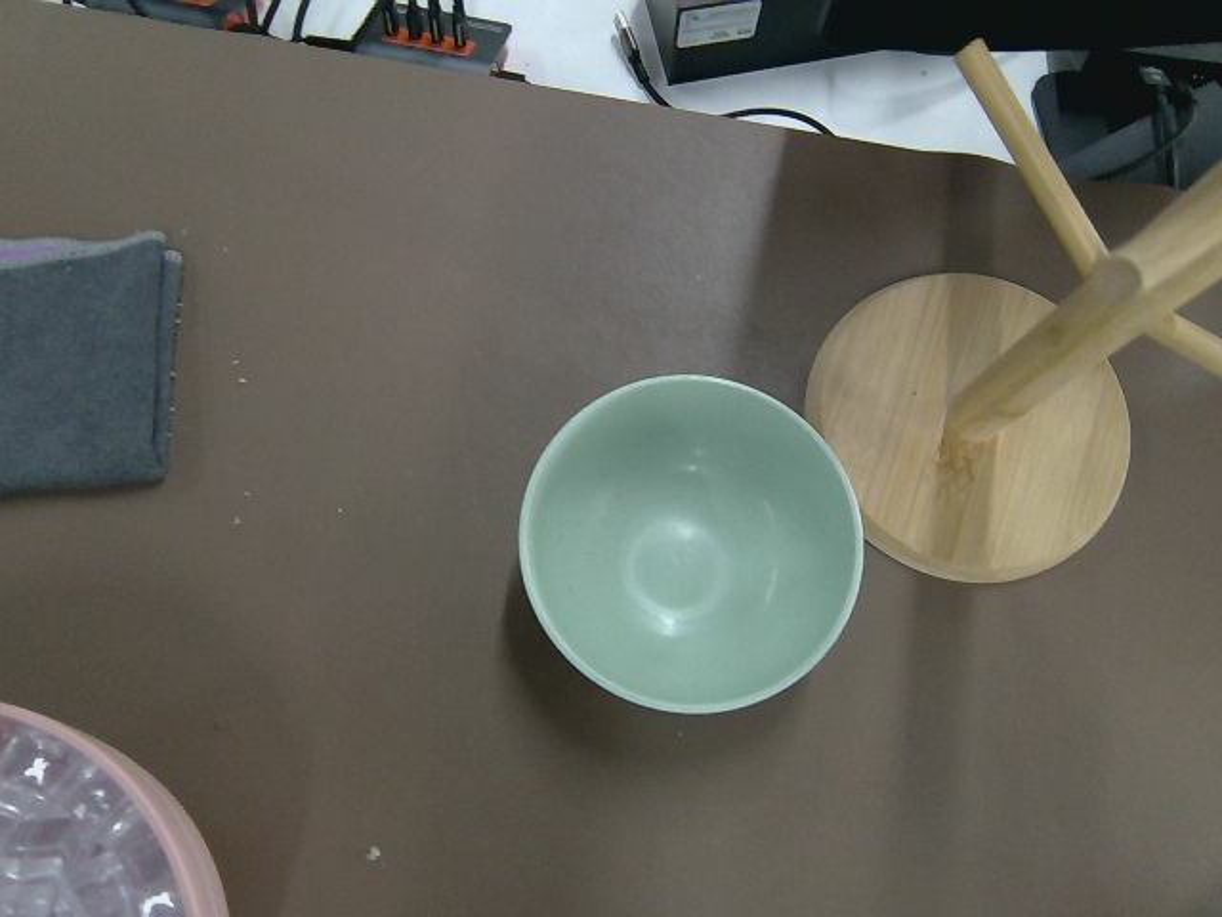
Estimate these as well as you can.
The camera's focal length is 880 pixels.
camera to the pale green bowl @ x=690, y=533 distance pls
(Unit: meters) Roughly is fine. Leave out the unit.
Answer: 0.39
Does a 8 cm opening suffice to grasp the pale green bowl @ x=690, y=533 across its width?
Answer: No
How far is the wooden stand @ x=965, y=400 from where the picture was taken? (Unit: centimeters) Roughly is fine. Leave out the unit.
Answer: 39
